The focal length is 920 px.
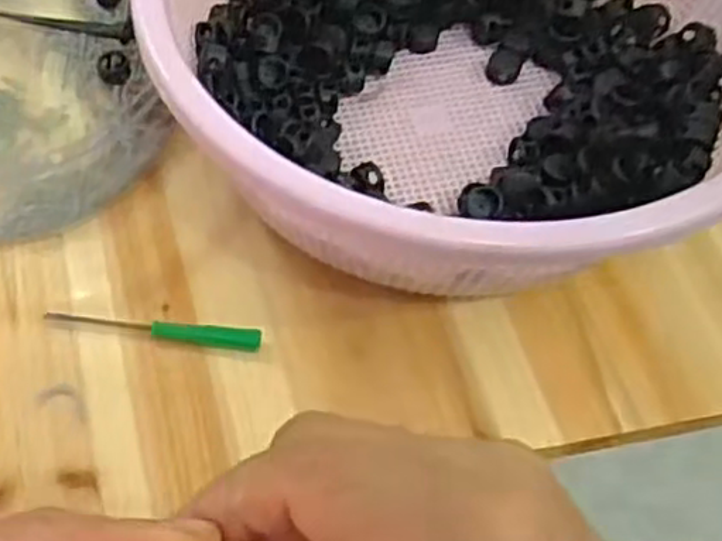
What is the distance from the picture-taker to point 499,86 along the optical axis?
1.665 ft

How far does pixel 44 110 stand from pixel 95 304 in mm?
118

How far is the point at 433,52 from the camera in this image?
0.51 m

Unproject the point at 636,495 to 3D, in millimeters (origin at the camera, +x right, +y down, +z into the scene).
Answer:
(355, 302, 1308)

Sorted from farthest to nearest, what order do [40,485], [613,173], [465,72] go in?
[465,72], [613,173], [40,485]

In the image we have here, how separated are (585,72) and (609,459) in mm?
922

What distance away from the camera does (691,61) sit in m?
0.47

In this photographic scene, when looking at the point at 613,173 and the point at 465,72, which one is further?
the point at 465,72

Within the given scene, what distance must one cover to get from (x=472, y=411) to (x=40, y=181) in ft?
0.76

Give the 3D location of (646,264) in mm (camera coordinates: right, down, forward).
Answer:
(124, -1, 449)

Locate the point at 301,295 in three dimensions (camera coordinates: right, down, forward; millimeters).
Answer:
(-29, 12, 430)

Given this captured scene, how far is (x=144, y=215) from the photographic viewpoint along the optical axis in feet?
1.45

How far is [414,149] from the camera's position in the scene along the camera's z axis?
48.0cm

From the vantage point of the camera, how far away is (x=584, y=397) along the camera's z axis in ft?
1.38

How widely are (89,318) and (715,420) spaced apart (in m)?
0.27

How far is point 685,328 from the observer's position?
44.4 centimetres

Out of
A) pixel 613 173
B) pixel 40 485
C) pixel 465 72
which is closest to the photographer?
pixel 40 485

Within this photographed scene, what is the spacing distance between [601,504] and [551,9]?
93.8cm

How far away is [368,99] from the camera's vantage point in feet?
1.61

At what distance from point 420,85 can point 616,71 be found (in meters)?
0.09

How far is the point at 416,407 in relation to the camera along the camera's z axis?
403 millimetres

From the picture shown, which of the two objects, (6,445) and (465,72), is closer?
(6,445)

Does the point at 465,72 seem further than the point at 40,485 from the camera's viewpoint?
Yes
